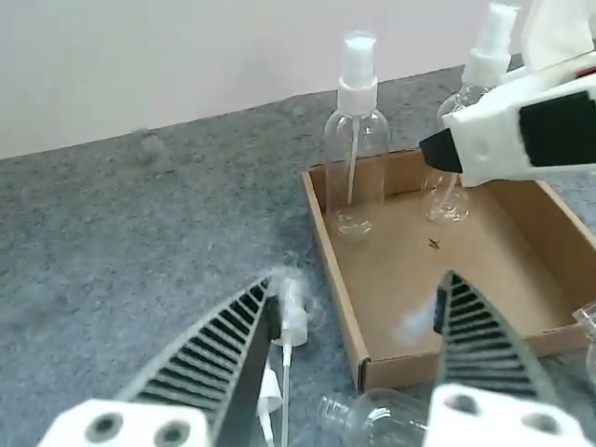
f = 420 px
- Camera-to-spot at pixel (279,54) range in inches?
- 16.2in
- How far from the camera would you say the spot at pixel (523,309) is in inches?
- 10.2in
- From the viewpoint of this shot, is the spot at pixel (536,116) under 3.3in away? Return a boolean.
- false
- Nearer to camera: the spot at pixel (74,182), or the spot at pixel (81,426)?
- the spot at pixel (81,426)
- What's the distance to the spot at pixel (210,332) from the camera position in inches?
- 4.1in
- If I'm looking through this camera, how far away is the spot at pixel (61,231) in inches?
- 13.2in
